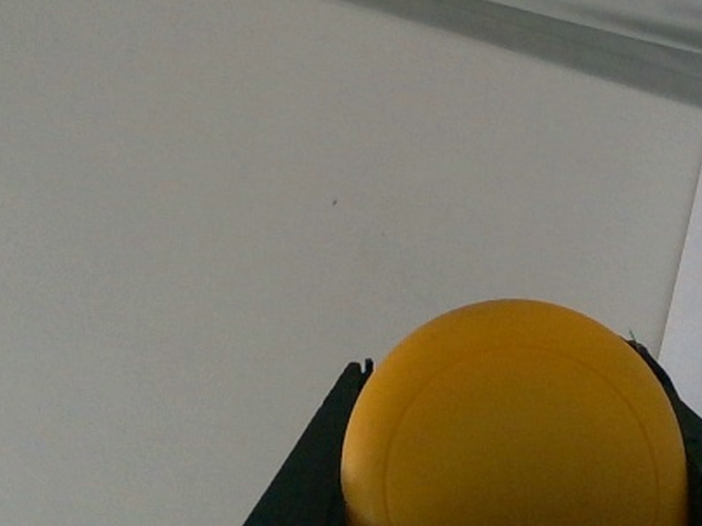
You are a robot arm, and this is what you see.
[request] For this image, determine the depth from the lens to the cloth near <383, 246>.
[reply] cloth not visible
